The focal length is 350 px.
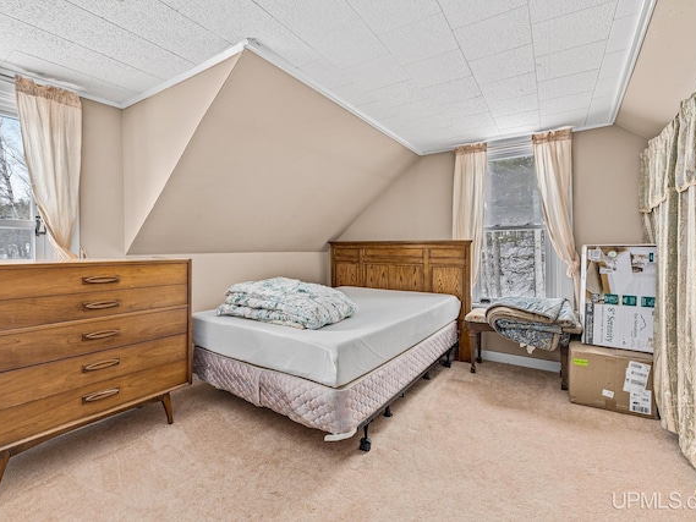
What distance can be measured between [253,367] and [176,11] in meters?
1.98

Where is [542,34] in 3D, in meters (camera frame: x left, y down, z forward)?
(-1.05, -1.23, 1.94)

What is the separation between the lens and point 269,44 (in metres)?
2.01

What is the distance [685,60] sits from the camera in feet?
6.05

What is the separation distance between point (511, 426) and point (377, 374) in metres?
1.02

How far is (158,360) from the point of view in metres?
2.21

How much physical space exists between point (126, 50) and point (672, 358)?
12.1 ft

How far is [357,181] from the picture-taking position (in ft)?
13.0

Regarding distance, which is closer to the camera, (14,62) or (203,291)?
(14,62)

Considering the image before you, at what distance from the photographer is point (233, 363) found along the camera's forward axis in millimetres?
2350

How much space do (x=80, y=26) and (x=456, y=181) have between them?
3370 mm

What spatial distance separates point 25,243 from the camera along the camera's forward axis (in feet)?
8.09

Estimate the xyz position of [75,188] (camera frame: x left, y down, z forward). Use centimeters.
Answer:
(198, -52, 253)

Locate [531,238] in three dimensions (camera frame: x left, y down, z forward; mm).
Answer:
(-1923, -231, 3746)

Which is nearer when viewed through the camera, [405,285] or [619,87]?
[619,87]

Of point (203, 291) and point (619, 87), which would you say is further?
point (203, 291)

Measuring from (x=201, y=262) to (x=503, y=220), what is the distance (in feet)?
10.4

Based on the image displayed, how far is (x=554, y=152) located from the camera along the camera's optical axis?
135 inches

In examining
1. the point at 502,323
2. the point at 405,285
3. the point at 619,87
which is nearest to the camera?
the point at 619,87

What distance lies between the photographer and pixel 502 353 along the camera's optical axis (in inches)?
149

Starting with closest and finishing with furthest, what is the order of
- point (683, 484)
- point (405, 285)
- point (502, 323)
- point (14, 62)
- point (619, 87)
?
point (683, 484) < point (14, 62) < point (619, 87) < point (502, 323) < point (405, 285)

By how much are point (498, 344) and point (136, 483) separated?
11.1ft

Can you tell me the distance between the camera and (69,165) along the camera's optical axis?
2.51 m
